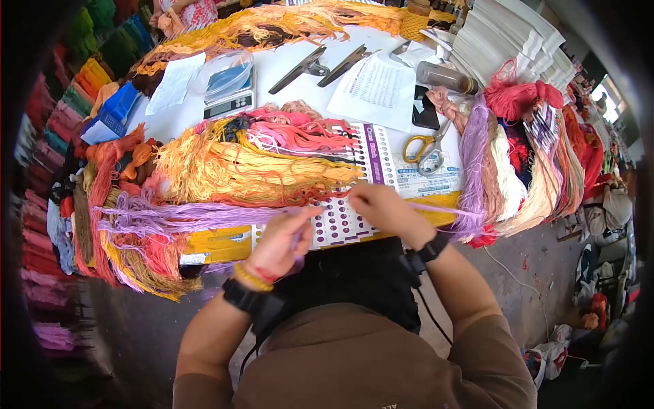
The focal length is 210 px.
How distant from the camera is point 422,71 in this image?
47.7 centimetres

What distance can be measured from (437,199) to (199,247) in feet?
1.685

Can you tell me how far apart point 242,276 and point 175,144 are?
1.378 ft

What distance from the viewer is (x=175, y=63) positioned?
545 millimetres

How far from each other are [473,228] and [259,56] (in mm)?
834

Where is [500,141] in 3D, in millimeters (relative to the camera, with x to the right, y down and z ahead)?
(455, -175, 399)

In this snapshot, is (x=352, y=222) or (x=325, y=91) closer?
(x=352, y=222)

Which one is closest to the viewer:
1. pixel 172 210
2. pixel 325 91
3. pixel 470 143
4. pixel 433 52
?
pixel 172 210

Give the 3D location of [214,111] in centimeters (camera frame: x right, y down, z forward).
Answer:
(-30.7, -25.4, 45.5)

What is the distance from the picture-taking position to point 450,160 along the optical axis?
0.455 meters

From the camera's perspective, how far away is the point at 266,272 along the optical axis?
0.272m

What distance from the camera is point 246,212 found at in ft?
1.236

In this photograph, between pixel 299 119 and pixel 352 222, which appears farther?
pixel 299 119

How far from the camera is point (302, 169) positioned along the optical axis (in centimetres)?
39.3

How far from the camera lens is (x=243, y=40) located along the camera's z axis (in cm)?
54.8

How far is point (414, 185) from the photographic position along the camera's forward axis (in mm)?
425

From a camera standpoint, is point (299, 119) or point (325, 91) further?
point (325, 91)

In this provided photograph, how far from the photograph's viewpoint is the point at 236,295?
24.5cm

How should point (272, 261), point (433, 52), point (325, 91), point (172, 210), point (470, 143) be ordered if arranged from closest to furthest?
point (272, 261), point (172, 210), point (470, 143), point (325, 91), point (433, 52)

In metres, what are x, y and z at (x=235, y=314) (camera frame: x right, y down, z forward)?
(-0.127, 0.145, 0.236)

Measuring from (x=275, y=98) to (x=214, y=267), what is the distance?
490mm

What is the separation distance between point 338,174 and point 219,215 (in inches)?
9.86

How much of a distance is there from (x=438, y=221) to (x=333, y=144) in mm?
271
